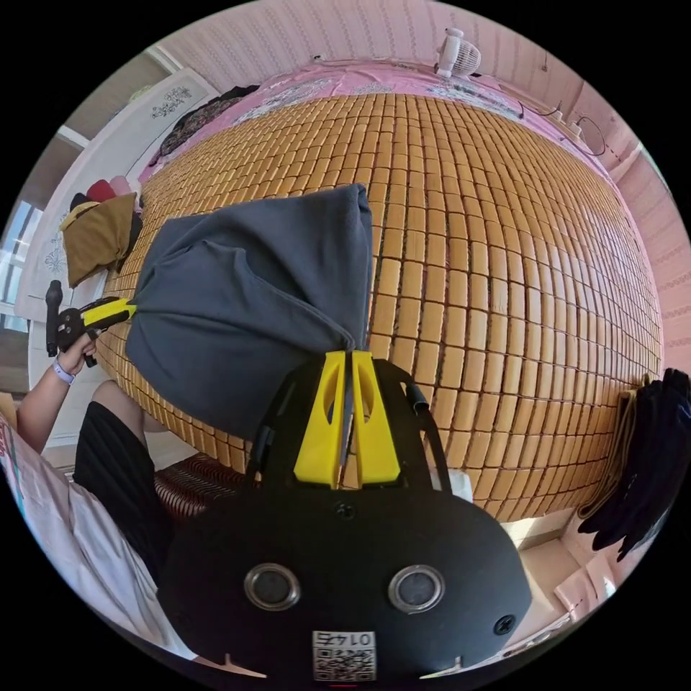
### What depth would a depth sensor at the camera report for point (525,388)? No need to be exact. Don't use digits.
one hundred sixty-four millimetres

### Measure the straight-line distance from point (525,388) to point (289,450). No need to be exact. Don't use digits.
two hundred thirty-four millimetres

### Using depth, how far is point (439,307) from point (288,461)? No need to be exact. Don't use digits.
one hundred eighty-nine millimetres

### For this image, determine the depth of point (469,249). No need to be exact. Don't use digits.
one hundred eighty-six millimetres

